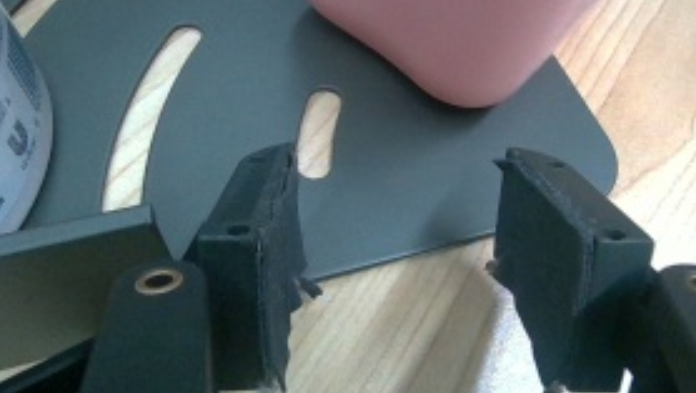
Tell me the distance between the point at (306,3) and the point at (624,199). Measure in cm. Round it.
Approx. 9 cm
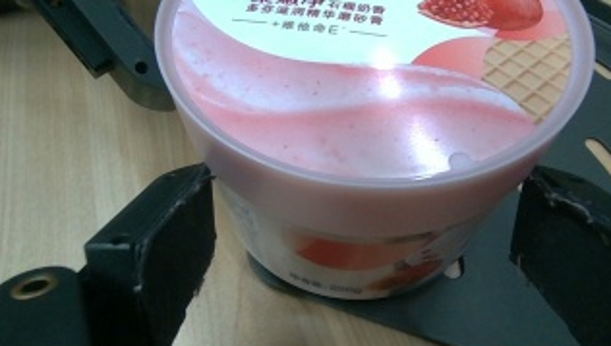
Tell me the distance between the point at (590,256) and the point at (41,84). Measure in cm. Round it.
Approx. 22 cm
